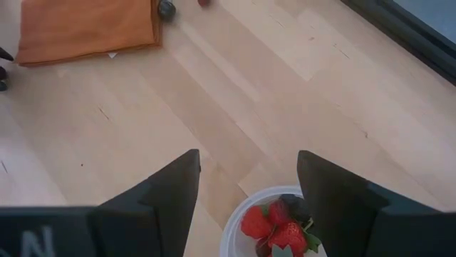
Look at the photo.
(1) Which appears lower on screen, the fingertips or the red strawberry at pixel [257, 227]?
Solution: The red strawberry at pixel [257, 227]
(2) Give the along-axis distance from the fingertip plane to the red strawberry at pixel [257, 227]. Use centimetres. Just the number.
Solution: 6.8
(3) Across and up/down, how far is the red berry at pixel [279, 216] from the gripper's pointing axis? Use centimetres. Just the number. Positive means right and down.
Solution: (+3.6, +9.2)
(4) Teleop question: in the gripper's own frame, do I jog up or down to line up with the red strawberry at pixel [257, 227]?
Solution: down
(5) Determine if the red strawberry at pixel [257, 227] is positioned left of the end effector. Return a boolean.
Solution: False
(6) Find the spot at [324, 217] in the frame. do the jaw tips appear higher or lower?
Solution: Higher
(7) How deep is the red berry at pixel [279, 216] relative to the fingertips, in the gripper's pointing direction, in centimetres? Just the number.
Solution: 6.9
